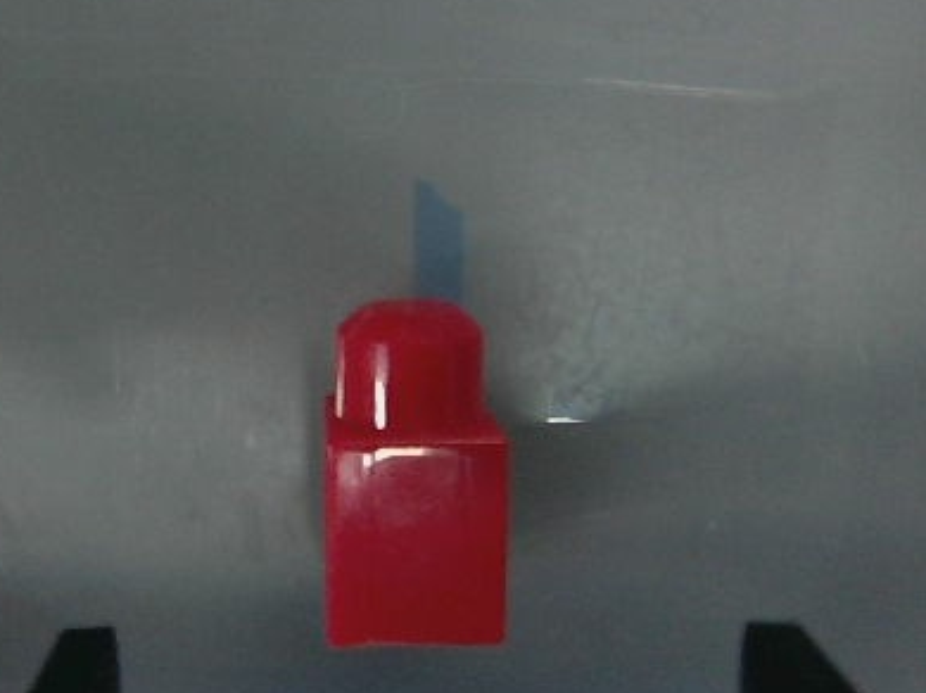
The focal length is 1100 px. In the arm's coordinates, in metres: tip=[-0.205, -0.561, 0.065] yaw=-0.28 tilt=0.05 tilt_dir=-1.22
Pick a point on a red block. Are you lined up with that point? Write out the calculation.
Red block: at (419, 499)
Spot straight below the gripper: (418, 568)
Offset right in the picture ≈ 0.000 m
Offset up in the picture ≈ 0.012 m
Picture right, in the arm's axes = (cos(yaw), sin(yaw)) = (cos(-0.28), sin(-0.28)) = (0.961, -0.276)
Picture up, in the arm's axes = (-sin(yaw), cos(yaw)) = (0.276, 0.961)
Move = offset right × picture right + offset up × picture up = 0.000 × (0.961, -0.276) + 0.012 × (0.276, 0.961) = (0.003, 0.012) m
New position = tip + move = (-0.205, -0.561) + (0.003, 0.012) = (-0.202, -0.549) m
Length of the move = √(0.003² + 0.012²) = 0.012 m
Lined up (within 0.02 m)? 0.012 < 0.02, so yes
